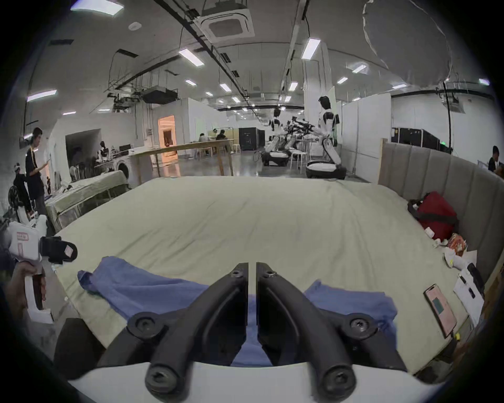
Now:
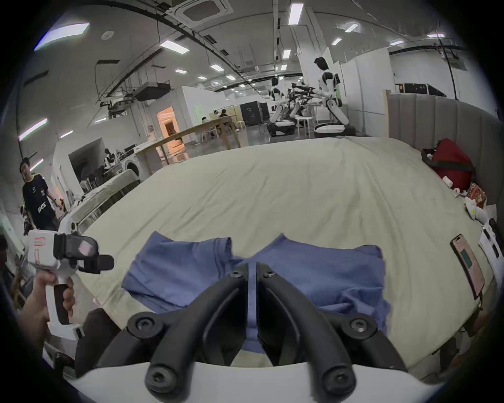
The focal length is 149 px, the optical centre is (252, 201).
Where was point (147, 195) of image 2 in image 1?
[135, 208]
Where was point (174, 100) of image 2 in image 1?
[178, 110]
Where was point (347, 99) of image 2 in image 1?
[342, 138]
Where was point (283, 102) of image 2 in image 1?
[281, 134]
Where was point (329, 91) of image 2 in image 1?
[327, 130]
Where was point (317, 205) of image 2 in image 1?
[304, 255]
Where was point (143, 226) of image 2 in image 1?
[130, 244]
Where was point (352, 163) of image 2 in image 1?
[340, 212]
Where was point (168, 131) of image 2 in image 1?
[165, 139]
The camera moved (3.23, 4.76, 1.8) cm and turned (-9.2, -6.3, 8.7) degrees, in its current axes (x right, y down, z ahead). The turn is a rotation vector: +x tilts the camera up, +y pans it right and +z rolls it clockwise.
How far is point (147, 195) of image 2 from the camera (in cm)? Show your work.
Match in image 1: (135, 208)
Lens distortion: too large to triangulate
Depth by eye ~ 69.1 cm
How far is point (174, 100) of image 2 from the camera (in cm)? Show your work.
Match in image 1: (178, 110)
Lens distortion: too large to triangulate
Depth by eye ~ 538.9 cm
